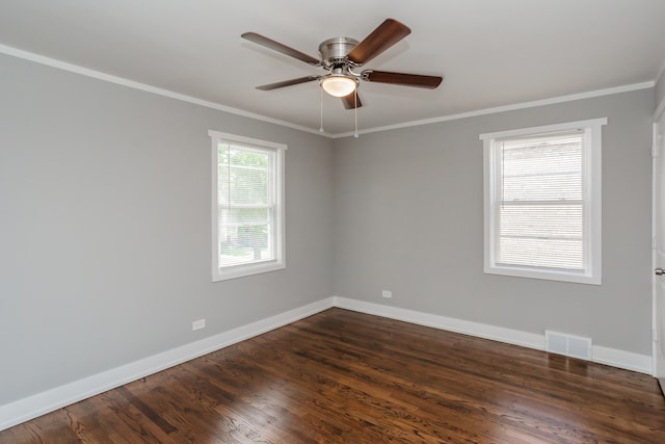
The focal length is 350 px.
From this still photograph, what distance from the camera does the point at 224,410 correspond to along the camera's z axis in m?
2.59

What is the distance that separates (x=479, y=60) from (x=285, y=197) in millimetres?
2700

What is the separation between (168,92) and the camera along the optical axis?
10.8 ft

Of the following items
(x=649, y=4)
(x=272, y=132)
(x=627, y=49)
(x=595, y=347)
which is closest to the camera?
(x=649, y=4)

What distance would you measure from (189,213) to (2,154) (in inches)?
56.3

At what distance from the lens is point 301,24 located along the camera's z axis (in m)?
2.10

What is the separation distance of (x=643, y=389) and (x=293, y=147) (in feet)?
13.9

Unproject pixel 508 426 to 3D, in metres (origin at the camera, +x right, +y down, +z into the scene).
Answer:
(1.19, 1.38, 2.37)

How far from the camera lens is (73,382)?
272 centimetres

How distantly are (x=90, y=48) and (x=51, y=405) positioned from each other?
258 centimetres

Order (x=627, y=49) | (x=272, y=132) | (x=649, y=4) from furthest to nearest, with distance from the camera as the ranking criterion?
(x=272, y=132) > (x=627, y=49) > (x=649, y=4)

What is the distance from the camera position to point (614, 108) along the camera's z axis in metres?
3.25

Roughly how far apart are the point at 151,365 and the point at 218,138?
229cm

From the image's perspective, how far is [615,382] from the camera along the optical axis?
2.98 meters

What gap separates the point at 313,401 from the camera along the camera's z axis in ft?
8.85

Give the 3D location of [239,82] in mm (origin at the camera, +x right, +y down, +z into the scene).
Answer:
(-810, -1212, 3064)

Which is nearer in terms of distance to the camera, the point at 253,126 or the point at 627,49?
the point at 627,49

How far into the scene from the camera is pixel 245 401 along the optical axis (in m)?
2.70

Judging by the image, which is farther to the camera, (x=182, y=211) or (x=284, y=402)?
(x=182, y=211)

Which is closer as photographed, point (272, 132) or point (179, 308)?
point (179, 308)

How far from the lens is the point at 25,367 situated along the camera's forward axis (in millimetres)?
2496

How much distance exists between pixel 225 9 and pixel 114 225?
2.00m

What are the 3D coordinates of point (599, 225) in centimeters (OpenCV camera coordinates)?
(253, 3, 334)
